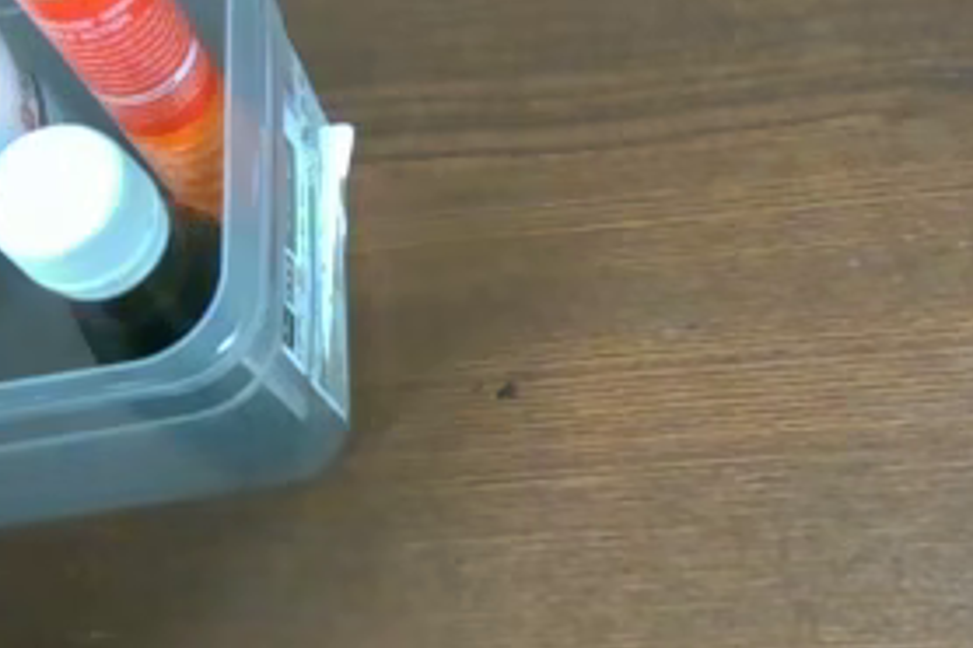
open gripper how much for the white cap at (75, 211)?
[1] 0.050 m
[2] 0.024 m
[3] 0.072 m
[4] 0.035 m
-> [4] 0.035 m
